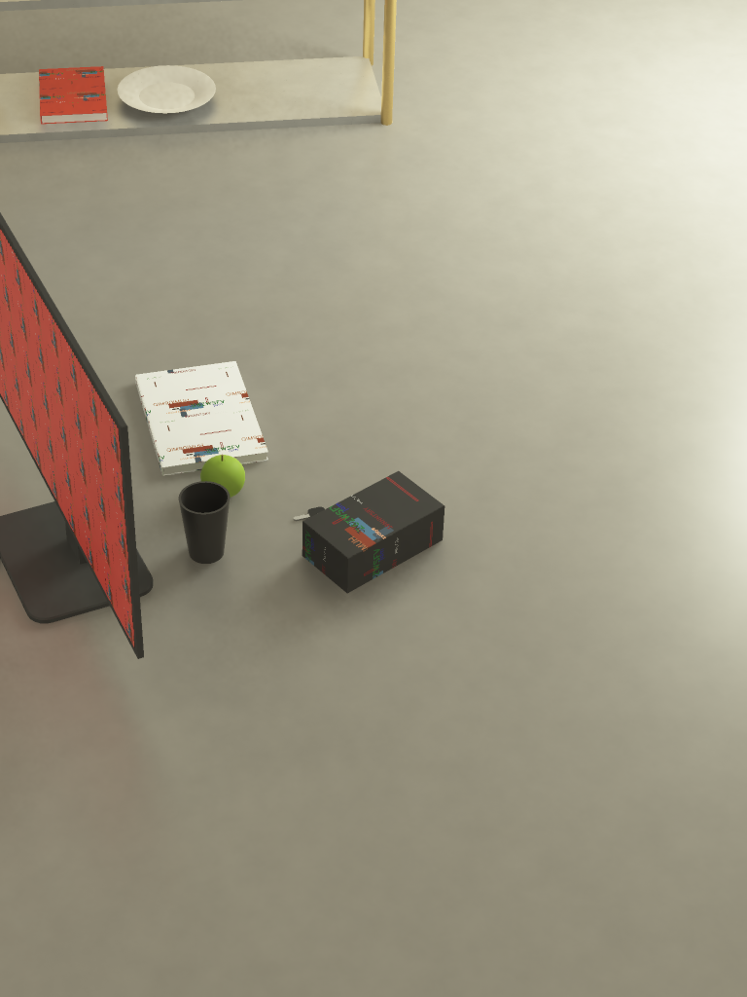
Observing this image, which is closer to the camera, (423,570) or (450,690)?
(450,690)

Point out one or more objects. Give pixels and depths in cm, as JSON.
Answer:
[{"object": "monitor", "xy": [74, 461], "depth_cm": 236.6}, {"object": "book", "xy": [199, 417], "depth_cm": 279.0}]

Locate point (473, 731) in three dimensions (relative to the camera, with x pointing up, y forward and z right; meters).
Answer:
(-0.284, 2.357, 0.121)

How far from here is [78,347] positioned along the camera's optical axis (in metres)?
2.211

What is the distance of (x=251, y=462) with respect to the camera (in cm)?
273.8

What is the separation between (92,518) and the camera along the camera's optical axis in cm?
235.4

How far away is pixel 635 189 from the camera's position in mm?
3330

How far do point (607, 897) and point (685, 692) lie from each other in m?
0.344

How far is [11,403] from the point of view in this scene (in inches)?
104.28

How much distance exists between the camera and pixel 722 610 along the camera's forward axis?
8.306ft

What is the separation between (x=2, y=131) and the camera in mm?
3390

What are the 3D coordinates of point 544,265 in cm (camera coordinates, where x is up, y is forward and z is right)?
(37.8, 314.3, 27.7)

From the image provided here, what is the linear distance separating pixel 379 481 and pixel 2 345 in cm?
53.8

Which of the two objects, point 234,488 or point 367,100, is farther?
point 367,100

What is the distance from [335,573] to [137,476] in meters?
0.351

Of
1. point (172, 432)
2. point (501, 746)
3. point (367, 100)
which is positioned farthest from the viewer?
point (367, 100)

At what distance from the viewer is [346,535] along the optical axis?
8.301 ft

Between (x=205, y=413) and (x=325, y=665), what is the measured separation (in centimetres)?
52.3
